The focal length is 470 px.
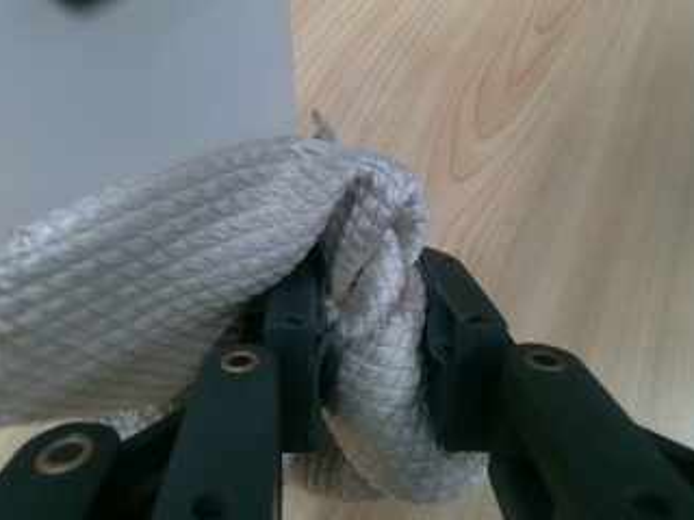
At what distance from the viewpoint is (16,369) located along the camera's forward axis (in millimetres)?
72

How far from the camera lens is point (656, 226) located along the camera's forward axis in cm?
18.4

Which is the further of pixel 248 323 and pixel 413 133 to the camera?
pixel 413 133

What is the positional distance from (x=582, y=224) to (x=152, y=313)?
16.2 cm

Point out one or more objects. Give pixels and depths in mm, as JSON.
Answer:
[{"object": "bunched grey cloth", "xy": [183, 293], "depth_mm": 78}]

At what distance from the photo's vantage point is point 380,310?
0.277 feet

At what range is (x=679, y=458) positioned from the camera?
0.205 ft

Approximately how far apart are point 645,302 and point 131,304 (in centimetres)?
16.5

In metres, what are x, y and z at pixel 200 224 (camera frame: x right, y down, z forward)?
(-0.024, -0.006, 0.076)

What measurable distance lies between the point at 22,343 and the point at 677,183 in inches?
8.96

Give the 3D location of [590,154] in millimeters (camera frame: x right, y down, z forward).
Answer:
(102, -44, 203)

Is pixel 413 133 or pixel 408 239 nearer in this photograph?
pixel 408 239

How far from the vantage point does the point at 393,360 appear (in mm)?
82

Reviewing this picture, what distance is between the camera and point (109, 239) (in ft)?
0.237

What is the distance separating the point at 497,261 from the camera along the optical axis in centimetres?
17.1

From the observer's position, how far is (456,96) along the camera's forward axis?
0.218 metres

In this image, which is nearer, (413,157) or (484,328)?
(484,328)

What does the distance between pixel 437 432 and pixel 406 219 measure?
0.039 m
